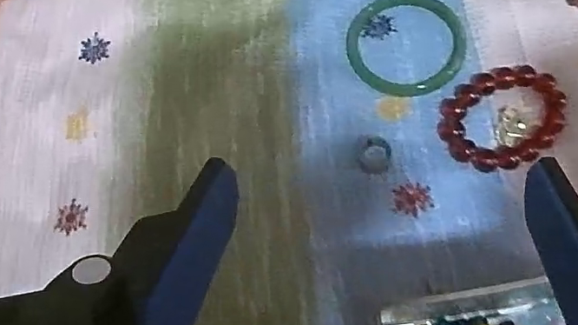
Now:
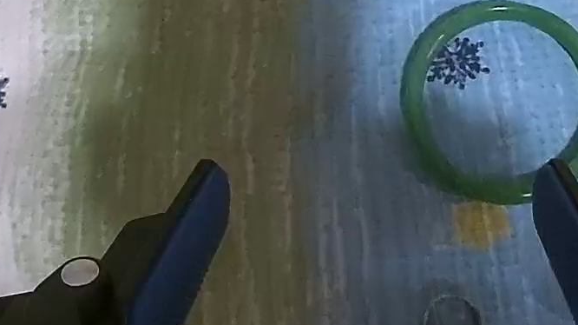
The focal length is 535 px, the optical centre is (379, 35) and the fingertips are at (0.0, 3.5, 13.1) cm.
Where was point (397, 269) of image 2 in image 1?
[343, 129]
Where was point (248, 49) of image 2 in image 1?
[260, 24]
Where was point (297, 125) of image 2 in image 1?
[287, 59]
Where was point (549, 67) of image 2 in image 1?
[432, 27]
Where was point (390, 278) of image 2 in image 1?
[339, 133]
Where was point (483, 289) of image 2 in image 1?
[395, 142]
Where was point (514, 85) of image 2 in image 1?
[411, 37]
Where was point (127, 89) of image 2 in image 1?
[188, 44]
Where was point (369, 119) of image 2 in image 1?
[328, 56]
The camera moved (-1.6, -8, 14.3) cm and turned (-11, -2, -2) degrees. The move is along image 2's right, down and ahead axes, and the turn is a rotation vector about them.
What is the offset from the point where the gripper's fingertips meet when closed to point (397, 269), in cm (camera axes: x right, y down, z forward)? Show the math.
Same point in image 1: (343, 129)
Lens distortion: noticeable, but triangulation still works here
With the camera's turn undone = (343, 129) rotated by (11, 2, 2) degrees = (361, 24)
Disparity in y = 24 - 269 = -245 px
Pixels from centre = 24 - 35 = -11 px
Depth = (focal length * move down - pixels from centre * move ahead) / disparity = (535 * (-8) - (-11) * 14.3) / (-245) = (-4280 - (-157.3)) / (-245) = -4122.7 / (-245) = 16.8 cm
Right of the camera ~ 0.6 cm
Down from the camera ~ 7.9 cm
From the fingertips = (right, down, depth) - fingertips = (0.6, 7.9, 16.8) - (0.0, 3.5, 13.1) = (0.6, 4.4, 3.7) cm
Between the fingers? no
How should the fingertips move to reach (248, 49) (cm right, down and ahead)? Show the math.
Same point in image 1: (260, 24)
Lens distortion: small
With the camera's turn undone = (260, 24) rotated by (11, 2, 2) degrees = (279, -84)
Disparity in y = -84 - 49 = -133 px
Pixels from centre = -84 - 35 = -119 px
Depth = (focal length * move down - pixels from centre * move ahead) / disparity = (535 * (-8) - (-119) * 14.3) / (-133) = (-4280 - (-1701.7)) / (-133) = -2578.3 / (-133) = 19.4 cm
Right of the camera = (x - centre x) * depth / focal length = (248 - 379) * 19.4 / 535 = -4.8 cm
Down from the camera = (y - centre y) * depth / focal length = (49 - 35) * 19.4 / 535 = 0.5 cm
From the fingertips = (right, down, depth) - fingertips = (-4.8, 0.5, 19.4) - (0.0, 3.5, 13.1) = (-4.8, -3.0, 6.3) cm
Between the fingers? no
